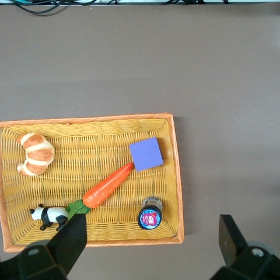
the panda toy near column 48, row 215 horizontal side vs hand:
left
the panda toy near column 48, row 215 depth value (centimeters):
51.2
